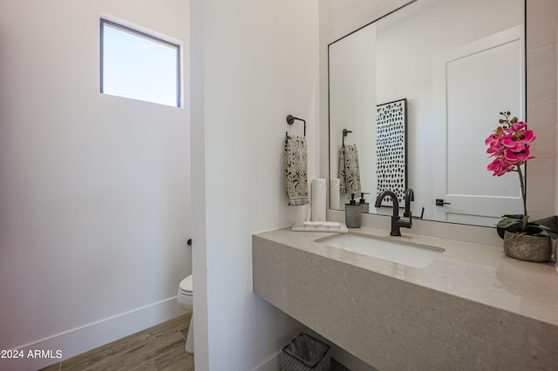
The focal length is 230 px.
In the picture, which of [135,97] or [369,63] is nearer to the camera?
[369,63]

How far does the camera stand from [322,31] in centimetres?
165

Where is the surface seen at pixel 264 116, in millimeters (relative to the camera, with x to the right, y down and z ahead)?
(-84, -405, 1322)

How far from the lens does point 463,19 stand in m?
1.09

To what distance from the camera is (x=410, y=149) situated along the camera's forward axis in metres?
1.27

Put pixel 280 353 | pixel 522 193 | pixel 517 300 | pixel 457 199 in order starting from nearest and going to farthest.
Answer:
pixel 517 300 → pixel 522 193 → pixel 457 199 → pixel 280 353

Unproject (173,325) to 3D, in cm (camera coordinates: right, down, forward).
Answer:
(-91, 122, 197)

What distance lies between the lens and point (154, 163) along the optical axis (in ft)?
6.60

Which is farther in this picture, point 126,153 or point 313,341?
point 126,153

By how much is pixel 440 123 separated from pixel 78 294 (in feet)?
8.56

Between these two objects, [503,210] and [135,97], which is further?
[135,97]

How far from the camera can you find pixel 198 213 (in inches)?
44.7

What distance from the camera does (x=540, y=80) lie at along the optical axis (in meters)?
0.89

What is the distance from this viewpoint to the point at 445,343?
2.04ft

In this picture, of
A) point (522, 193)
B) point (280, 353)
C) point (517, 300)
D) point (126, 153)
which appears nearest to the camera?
point (517, 300)

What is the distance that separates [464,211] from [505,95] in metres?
0.53

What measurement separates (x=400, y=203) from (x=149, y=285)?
6.86ft

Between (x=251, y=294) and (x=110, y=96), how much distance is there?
1847 millimetres

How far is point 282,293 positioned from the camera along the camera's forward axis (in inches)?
43.6

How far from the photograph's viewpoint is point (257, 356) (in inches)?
52.0

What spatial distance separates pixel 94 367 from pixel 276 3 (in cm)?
264

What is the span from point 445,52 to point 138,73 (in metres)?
2.34

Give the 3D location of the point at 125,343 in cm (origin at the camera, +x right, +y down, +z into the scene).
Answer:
(-118, 122, 174)
